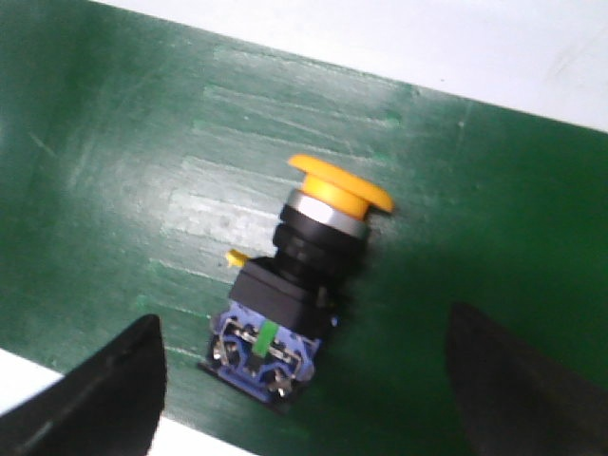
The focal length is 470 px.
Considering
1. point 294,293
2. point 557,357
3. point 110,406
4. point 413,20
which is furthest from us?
point 413,20

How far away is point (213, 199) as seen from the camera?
18.6 cm

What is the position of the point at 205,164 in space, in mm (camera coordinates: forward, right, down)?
(188, -38, -21)

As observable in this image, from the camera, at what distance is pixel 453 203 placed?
0.563 feet

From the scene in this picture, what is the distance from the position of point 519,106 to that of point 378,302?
0.090m

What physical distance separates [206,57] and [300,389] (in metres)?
0.134

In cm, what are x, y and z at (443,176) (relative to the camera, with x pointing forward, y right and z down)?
(17.3, 5.2, -1.5)

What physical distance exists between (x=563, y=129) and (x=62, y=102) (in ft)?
0.653

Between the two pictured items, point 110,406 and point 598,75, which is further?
point 598,75

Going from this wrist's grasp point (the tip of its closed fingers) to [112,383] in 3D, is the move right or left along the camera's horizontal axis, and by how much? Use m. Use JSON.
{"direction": "left", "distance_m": 0.037}

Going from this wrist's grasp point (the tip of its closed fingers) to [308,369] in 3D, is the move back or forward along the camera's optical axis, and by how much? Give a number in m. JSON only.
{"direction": "forward", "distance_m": 0.033}

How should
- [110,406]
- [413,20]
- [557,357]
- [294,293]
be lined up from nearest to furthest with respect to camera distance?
[110,406], [294,293], [557,357], [413,20]

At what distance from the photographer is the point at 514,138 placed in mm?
171

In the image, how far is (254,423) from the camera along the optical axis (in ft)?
0.577

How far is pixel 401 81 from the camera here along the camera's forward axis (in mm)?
181

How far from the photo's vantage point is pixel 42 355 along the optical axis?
7.49 inches

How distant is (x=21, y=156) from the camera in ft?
0.659

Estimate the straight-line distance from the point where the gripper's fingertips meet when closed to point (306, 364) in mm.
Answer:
35

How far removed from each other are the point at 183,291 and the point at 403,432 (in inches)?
3.80

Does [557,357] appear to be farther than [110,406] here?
Yes

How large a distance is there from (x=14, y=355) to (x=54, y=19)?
0.143 m

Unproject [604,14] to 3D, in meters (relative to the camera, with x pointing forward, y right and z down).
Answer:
(0.180, 0.116, -0.077)

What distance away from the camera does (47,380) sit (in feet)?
0.619

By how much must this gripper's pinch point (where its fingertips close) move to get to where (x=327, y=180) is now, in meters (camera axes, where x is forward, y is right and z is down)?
(0.035, 0.006, -0.044)

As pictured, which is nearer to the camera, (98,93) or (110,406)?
(110,406)

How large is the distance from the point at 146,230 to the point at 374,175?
9.3 centimetres

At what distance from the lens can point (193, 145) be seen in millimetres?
189
